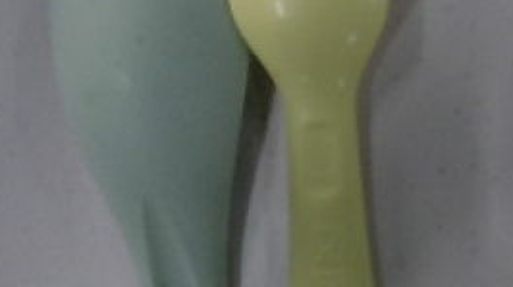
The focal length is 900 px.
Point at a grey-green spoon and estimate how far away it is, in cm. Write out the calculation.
Position in the image: (139, 60)
Edges: (80, 146), (268, 106)
Size in pixels = sqrt((268 - 80)**2 + (146 - 106)**2) = 192 px
Real size ~ 3.2 cm
Depth = focal length * real size / size in pixels = 900 * 3.2 / 192 = 15.0 cm
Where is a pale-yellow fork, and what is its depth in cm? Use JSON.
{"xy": [315, 20], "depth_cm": 14.2}
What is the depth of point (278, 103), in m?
0.158
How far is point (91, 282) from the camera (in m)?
0.168
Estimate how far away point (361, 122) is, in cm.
15.6
